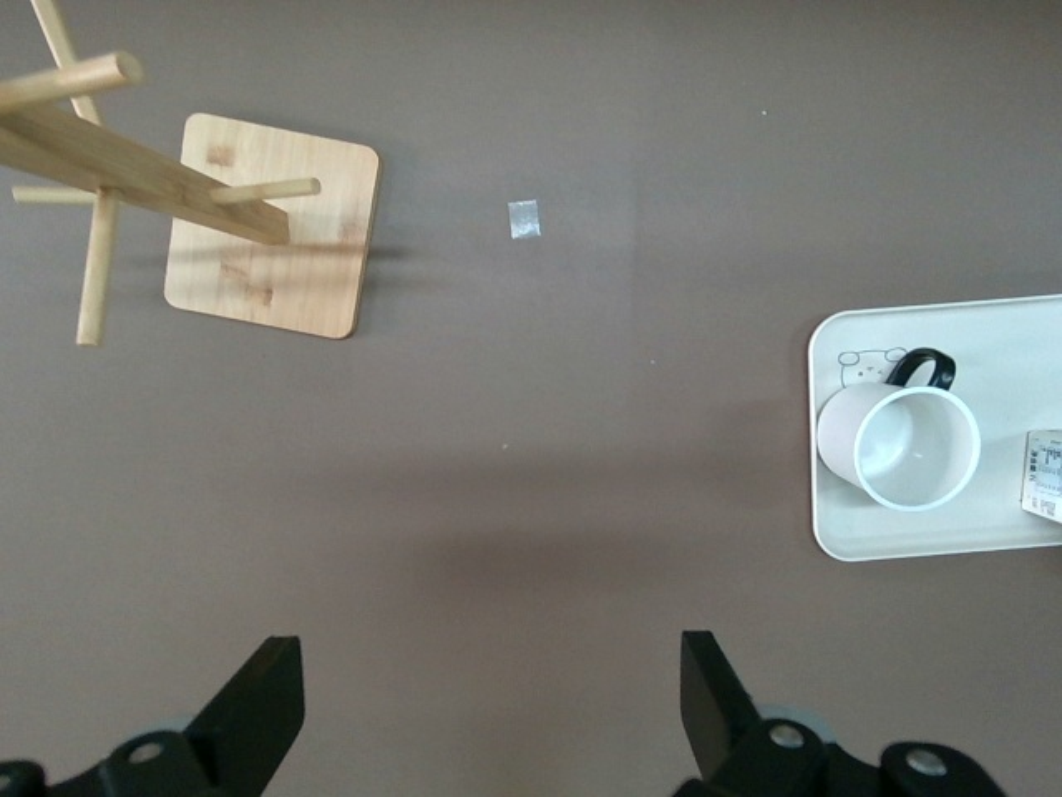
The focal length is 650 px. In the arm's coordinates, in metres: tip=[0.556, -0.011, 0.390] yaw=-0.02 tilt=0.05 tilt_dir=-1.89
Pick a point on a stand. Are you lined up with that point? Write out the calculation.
Stand: at (272, 224)
Going straight down, the gripper lands at: (531, 417)
Offset right in the picture: about -0.198 m
Offset up in the picture: about 0.161 m
Picture right, in the arm's axes = (cos(yaw), sin(yaw)) = (cos(-0.02), sin(-0.02)) = (1.000, -0.020)
Picture up, in the arm's axes = (-sin(yaw), cos(yaw)) = (0.020, 1.000)
Move = offset right * picture right + offset up * picture up = -0.198 * (1.000, -0.020) + 0.161 * (0.020, 1.000) = (-0.195, 0.165) m
Target = tip + move = (0.556, -0.011) + (-0.195, 0.165) = (0.361, 0.154) m
Distance to move = sqrt((-0.195)^2 + 0.165^2) = 0.255 m
Lined up (within 0.02 m)? 0.255 >= 0.02, so no
